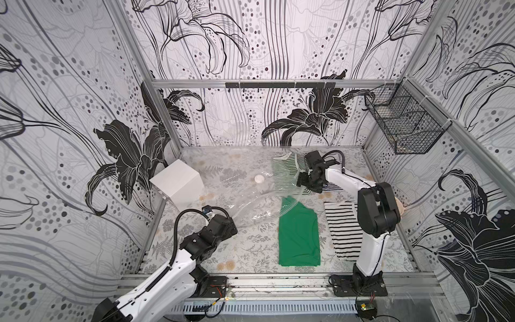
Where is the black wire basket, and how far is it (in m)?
(408, 116), 0.918 m
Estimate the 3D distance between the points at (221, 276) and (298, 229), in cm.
37.5
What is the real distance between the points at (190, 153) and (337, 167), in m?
0.884
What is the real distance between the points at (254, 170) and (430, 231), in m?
0.837
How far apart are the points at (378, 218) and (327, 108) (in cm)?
71.6
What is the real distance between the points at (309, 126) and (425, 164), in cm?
57.8
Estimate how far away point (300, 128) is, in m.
1.177
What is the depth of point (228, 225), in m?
0.655
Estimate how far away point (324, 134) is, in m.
1.208
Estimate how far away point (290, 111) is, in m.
1.087
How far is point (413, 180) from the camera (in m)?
0.895
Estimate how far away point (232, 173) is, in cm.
110.2
